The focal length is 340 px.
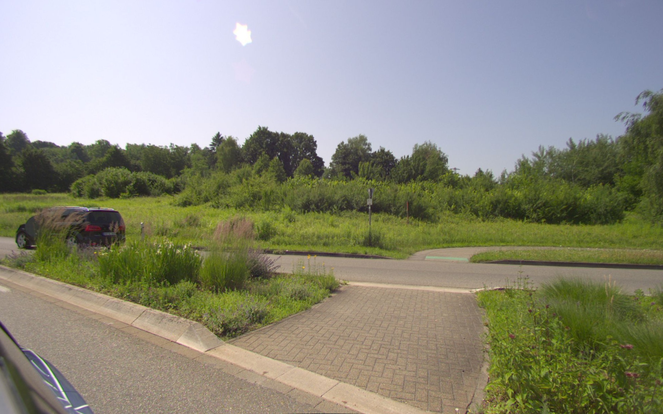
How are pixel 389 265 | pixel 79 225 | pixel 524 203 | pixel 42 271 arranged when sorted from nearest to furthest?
pixel 42 271 < pixel 79 225 < pixel 389 265 < pixel 524 203

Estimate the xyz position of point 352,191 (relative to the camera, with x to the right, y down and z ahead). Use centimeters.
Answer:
(202, -108, 2715)

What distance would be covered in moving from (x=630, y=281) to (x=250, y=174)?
31858 millimetres

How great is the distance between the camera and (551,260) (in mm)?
10992

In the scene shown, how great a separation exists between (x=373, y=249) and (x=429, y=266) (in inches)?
139

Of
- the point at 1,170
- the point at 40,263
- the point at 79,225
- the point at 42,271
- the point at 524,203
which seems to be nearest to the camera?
the point at 42,271

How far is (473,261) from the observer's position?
452 inches

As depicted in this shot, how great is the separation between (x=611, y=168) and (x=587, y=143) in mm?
7528

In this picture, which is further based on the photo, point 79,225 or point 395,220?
point 395,220

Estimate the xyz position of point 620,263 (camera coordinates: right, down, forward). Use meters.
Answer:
(8.83, 1.68, 10.36)

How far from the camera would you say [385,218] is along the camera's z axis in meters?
23.9

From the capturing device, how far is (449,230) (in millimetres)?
20418

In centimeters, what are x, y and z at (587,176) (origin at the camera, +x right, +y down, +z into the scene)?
(4424, -477, 5837)

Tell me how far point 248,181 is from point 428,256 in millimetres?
24858

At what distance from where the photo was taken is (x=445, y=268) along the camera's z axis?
1005cm

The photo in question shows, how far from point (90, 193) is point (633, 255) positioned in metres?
54.8

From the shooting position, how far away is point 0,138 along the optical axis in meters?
72.3

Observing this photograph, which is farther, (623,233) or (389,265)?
(623,233)

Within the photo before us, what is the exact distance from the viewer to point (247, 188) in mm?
30568

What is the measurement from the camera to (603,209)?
2414 centimetres

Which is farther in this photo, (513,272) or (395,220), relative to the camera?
(395,220)

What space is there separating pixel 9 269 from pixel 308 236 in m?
9.97

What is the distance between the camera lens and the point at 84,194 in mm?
47900
